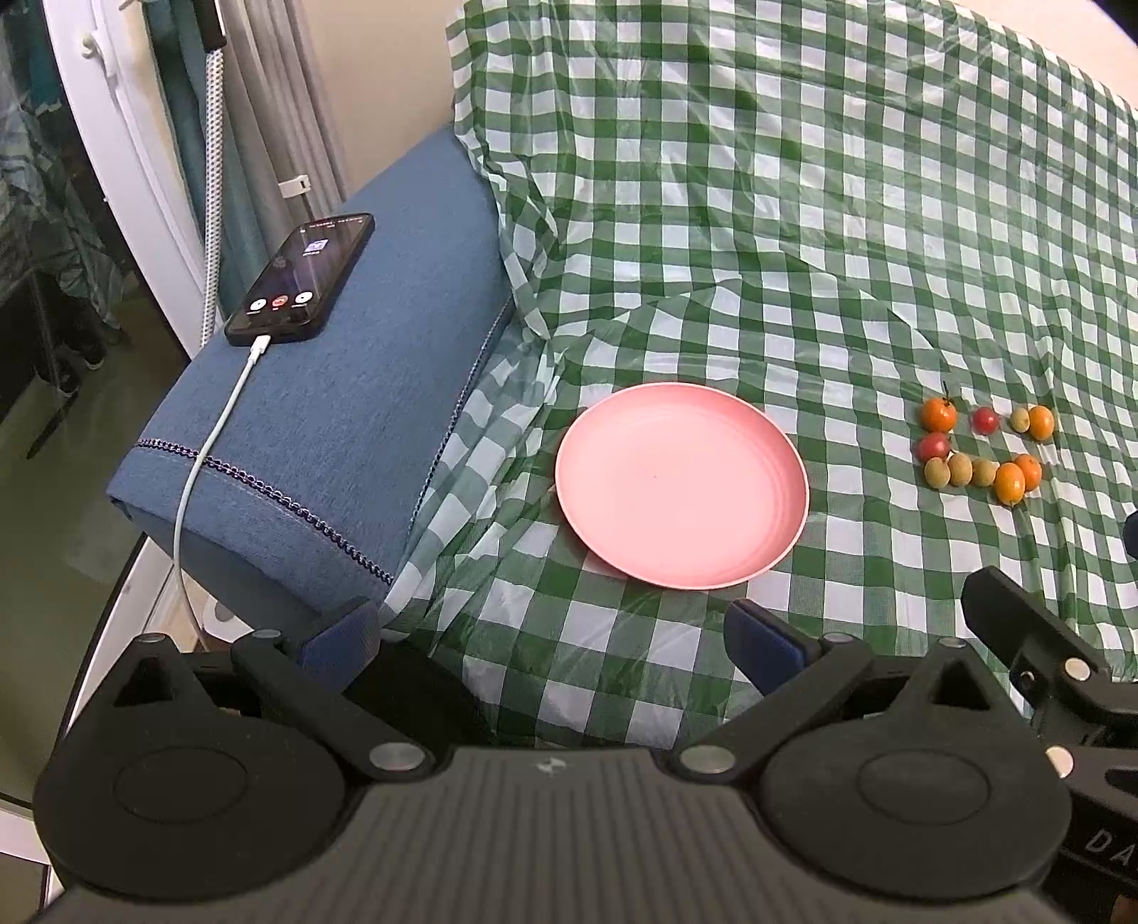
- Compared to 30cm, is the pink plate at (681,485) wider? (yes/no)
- no
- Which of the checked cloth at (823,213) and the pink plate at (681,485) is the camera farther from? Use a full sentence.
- Between the checked cloth at (823,213) and the pink plate at (681,485), the object deeper in the scene is the checked cloth.
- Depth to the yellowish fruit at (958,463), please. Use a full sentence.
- The depth of the yellowish fruit at (958,463) is 0.383m.
